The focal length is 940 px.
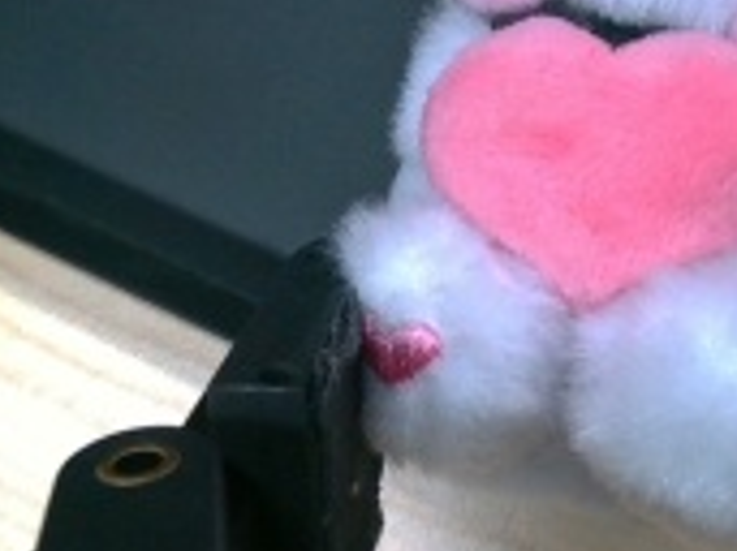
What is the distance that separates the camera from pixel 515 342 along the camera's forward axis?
2.89 inches

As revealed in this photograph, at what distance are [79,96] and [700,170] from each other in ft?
0.387

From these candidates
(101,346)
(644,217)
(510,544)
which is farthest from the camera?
(101,346)

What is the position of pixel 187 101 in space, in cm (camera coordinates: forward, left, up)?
(15.2, 2.7, 2.7)

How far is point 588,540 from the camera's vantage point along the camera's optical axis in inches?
5.15

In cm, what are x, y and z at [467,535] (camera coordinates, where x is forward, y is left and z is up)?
(13.6, -1.5, -3.8)

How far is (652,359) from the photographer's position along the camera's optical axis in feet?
0.214

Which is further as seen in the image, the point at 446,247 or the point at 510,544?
the point at 510,544

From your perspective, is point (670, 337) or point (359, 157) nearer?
point (670, 337)

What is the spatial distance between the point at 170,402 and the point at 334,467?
7.7cm

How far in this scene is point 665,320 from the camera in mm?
65

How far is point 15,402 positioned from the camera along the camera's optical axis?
0.517 ft

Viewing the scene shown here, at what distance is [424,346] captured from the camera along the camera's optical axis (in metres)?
0.079

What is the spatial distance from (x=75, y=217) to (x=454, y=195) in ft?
0.306

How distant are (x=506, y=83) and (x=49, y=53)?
11.2cm

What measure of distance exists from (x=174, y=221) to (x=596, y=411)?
0.095m

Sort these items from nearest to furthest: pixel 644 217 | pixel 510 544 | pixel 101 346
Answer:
pixel 644 217 < pixel 510 544 < pixel 101 346

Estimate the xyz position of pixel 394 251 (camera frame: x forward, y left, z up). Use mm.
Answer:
(80, -3, 2)

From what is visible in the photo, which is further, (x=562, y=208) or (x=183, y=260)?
(x=183, y=260)

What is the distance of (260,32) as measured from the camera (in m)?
0.149

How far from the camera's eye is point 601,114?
0.064m

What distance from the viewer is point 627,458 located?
0.221ft
